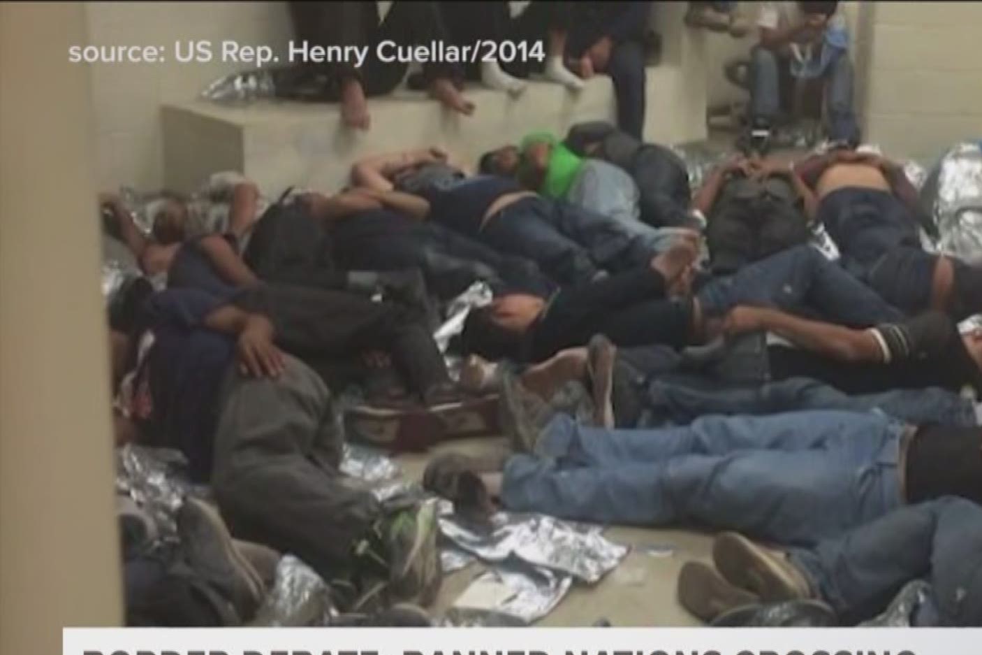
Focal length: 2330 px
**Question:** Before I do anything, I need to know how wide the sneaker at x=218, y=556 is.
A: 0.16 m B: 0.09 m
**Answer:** B

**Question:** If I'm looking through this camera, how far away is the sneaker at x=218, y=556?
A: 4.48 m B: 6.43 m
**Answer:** A

